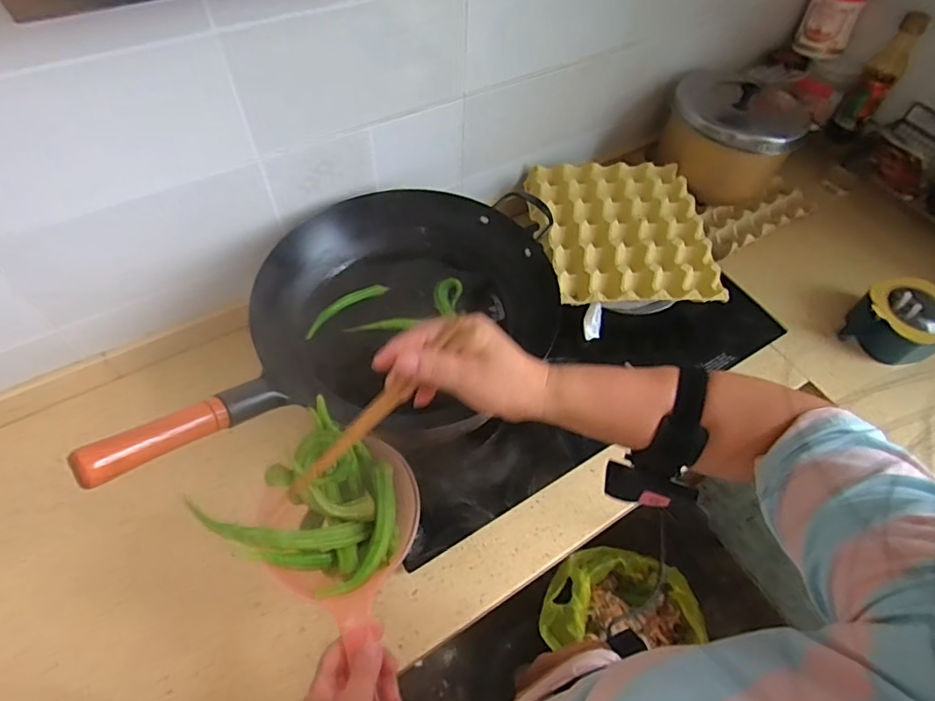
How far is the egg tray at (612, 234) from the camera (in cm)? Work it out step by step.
Endpoints: (527, 172), (727, 299)
True span ~ 38.6 cm
Span in the image = sqrt((727 - 527)**2 + (299 - 172)**2) = 237 px
Focal length ~ 530 px
Distance = focal length * true span / span in the image = 530 * 38.6 / 237 = 86.3 cm
